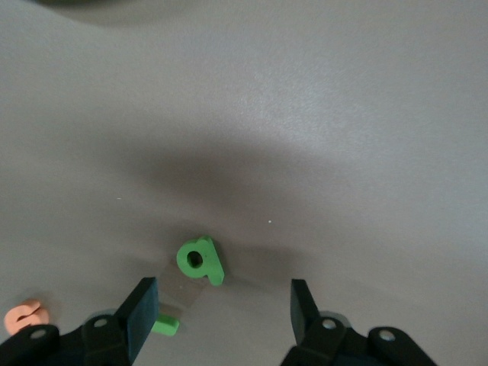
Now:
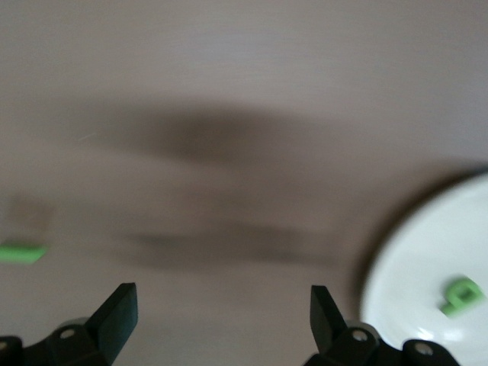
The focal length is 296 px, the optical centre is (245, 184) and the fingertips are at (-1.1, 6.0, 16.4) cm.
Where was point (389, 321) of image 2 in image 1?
out of view
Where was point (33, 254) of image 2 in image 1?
[173, 327]
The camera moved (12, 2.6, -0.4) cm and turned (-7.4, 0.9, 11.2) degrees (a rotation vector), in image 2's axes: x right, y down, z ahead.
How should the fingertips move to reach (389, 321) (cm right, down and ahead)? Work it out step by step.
In image 1: out of view, so can't triangulate
Estimated depth ≈ 23.2 cm
Right of the camera ≈ 11.4 cm
Down from the camera ≈ 10.9 cm
Offset = (right, down, depth) - fingertips = (11.4, 10.9, 23.2) - (-1.1, 6.0, 16.4) = (12.5, 4.9, 6.8) cm
Between the fingers? no
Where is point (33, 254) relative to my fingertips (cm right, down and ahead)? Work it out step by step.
In image 1: (173, 327)
Lens distortion: small
Corrected for the turn = (173, 327) rotated by (7.4, -0.9, -11.2) degrees = (196, 294)
Shift in x = 196 - 33 = 163 px
Pixels from centre = 196 - 245 = -49 px
Depth = (focal length × move right - pixels from centre × move ahead) / shift = (296 × 12 - (-49) × (-0.4)) / 163 = (3552 - 19.6) / 163 = 3532.4 / 163 = 21.7 cm
Right of the camera ≈ -15.8 cm
Down from the camera ≈ 5.3 cm
Offset = (right, down, depth) - fingertips = (-15.8, 5.3, 21.7) - (-1.1, 6.0, 16.4) = (-14.7, -0.7, 5.3) cm
Between the fingers? no
